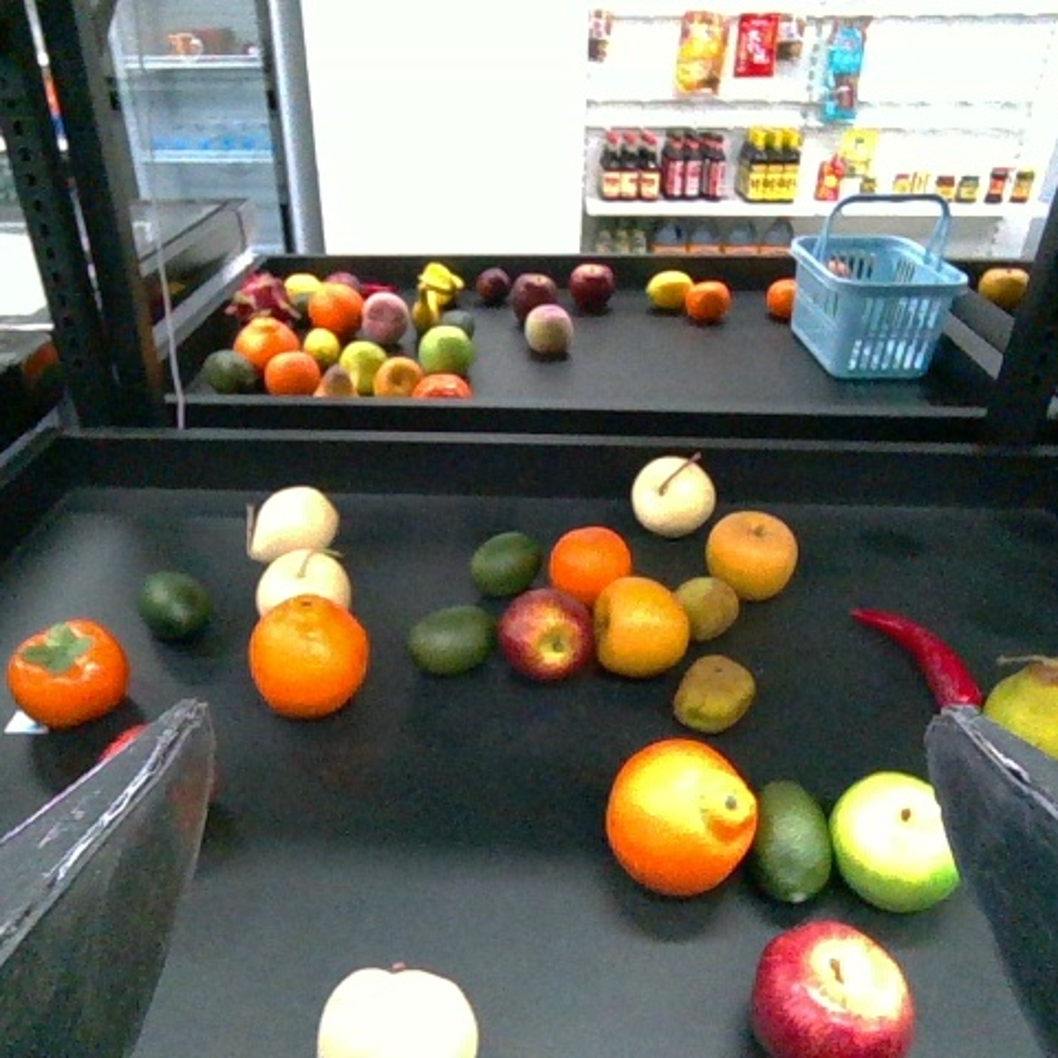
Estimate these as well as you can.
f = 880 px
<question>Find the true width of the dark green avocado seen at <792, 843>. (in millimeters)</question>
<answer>48 mm wide.</answer>
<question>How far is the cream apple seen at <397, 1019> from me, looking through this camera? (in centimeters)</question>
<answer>The camera is 44.6 cm from the cream apple seen at <397, 1019>.</answer>
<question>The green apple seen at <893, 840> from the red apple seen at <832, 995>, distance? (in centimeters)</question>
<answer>Straight line: 13.4 cm.</answer>
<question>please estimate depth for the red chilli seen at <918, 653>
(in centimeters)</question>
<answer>77.8 cm from the camera.</answer>
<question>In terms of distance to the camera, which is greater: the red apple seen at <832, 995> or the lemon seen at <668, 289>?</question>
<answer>The lemon is further away.</answer>
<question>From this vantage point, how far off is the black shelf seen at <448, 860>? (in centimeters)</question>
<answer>That's 60.7 cm.</answer>
